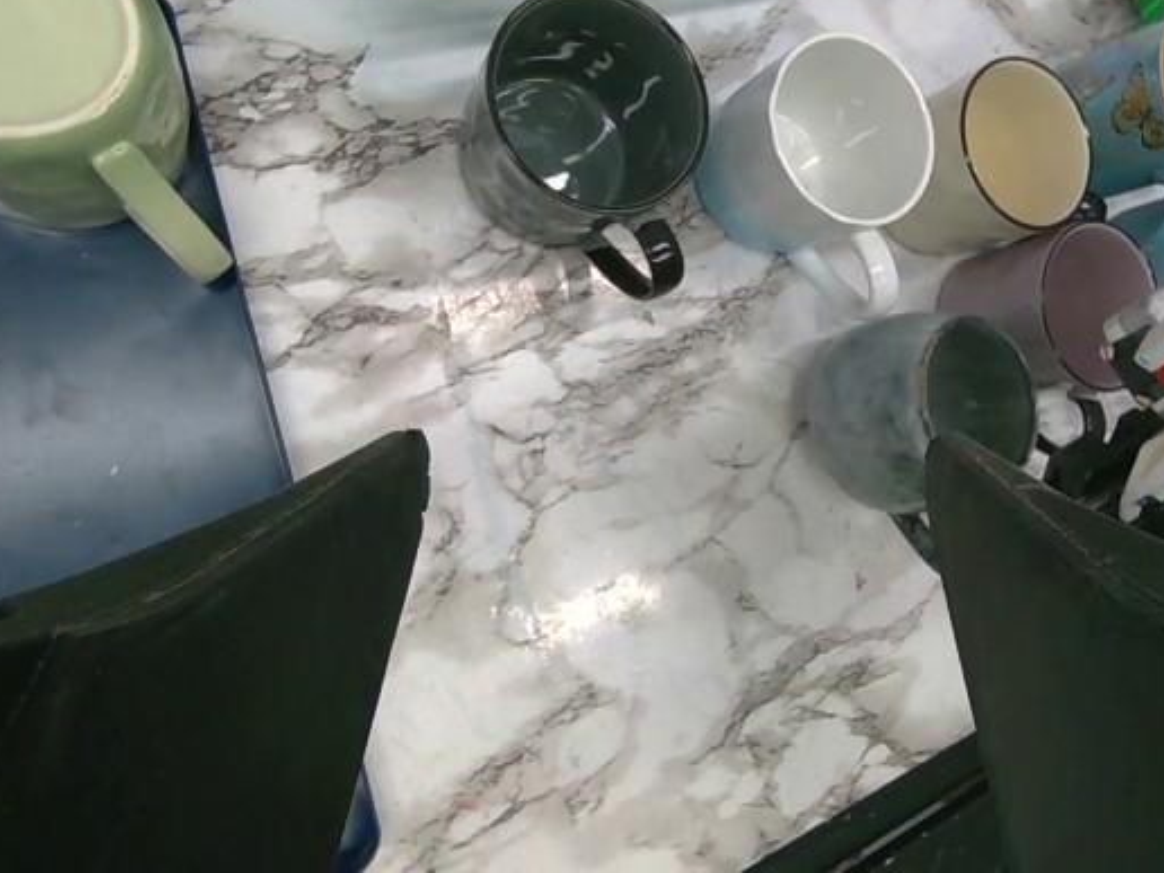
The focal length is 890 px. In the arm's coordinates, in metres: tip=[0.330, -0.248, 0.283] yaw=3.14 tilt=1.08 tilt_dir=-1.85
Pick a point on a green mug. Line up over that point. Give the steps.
Green mug: pixel (86, 104)
Going straight down, the gripper lands at: (427, 463)
Offset right in the image ≈ -0.118 m
Offset up in the image ≈ 0.107 m
Image right, in the arm's axes = (cos(yaw), sin(yaw)) = (cos(3.14), sin(3.14)) = (-1.000, 0.002)
Image up, in the arm's axes = (-sin(yaw), cos(yaw)) = (-0.002, -1.000)
Move = offset right × image right + offset up × image up = -0.118 × (-1.000, 0.002) + 0.107 × (-0.002, -1.000) = (0.118, -0.107) m
Target = tip + move = (0.330, -0.248) + (0.118, -0.107) = (0.448, -0.355) m
Length of the move = √(0.118² + (-0.107)²) = 0.159 m
Lined up before moving (within 0.02 m)? 0.159 ≥ 0.02, so no
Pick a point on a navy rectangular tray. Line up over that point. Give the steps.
Navy rectangular tray: pixel (131, 431)
Going straight down, the gripper lands at: (427, 463)
Offset right in the image ≈ -0.110 m
Offset up in the image ≈ 0.012 m
Image right, in the arm's axes = (cos(yaw), sin(yaw)) = (cos(3.14), sin(3.14)) = (-1.000, 0.002)
Image up, in the arm's axes = (-sin(yaw), cos(yaw)) = (-0.002, -1.000)
Move = offset right × image right + offset up × image up = -0.110 × (-1.000, 0.002) + 0.012 × (-0.002, -1.000) = (0.110, -0.012) m
Target = tip + move = (0.330, -0.248) + (0.110, -0.012) = (0.440, -0.260) m
Length of the move = √(0.110² + (-0.012)²) = 0.111 m
Lined up before moving (within 0.02 m)? 0.111 ≥ 0.02, so no
